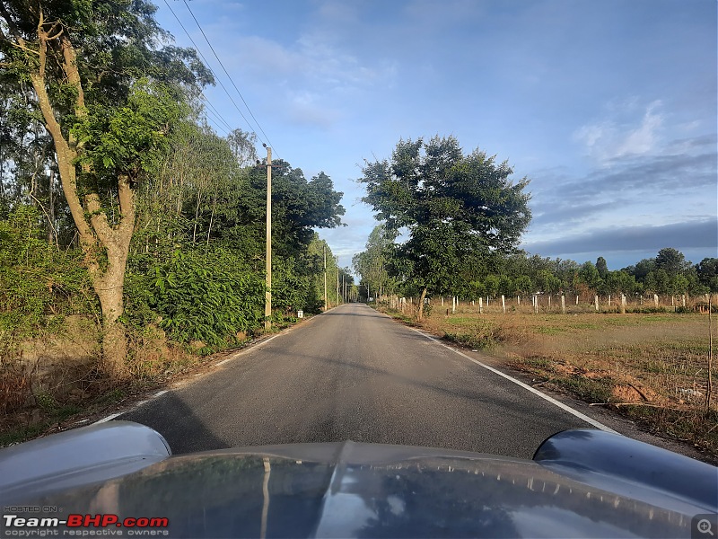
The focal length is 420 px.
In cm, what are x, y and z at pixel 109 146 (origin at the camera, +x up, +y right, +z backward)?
(237, -482, -816)

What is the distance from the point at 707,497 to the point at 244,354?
1118 cm

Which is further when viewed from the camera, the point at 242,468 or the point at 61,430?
the point at 61,430

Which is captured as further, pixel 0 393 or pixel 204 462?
pixel 0 393

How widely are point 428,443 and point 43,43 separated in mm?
11112

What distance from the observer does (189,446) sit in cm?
431

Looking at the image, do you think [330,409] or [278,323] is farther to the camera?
[278,323]

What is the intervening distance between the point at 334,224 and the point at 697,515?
95.2ft

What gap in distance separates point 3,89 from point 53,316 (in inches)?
398

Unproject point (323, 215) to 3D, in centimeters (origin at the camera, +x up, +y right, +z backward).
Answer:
(381, -249, -2961)

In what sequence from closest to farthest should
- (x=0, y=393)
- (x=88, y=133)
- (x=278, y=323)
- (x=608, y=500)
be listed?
(x=608, y=500), (x=0, y=393), (x=88, y=133), (x=278, y=323)

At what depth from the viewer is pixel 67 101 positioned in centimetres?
1028

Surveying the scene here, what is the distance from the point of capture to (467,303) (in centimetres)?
5569

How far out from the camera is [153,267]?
428 inches

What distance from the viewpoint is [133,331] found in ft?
30.6

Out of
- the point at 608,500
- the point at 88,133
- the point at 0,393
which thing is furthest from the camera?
the point at 88,133

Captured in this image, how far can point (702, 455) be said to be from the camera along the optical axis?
417 centimetres

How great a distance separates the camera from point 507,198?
23.6 m

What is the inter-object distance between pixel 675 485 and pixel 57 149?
11757 millimetres

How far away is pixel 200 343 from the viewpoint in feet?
38.8

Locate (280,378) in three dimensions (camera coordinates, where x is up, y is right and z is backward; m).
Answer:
(-2.10, -1.51, -8.12)

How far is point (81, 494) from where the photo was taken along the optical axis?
70.4 inches

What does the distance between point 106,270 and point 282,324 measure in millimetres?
15300
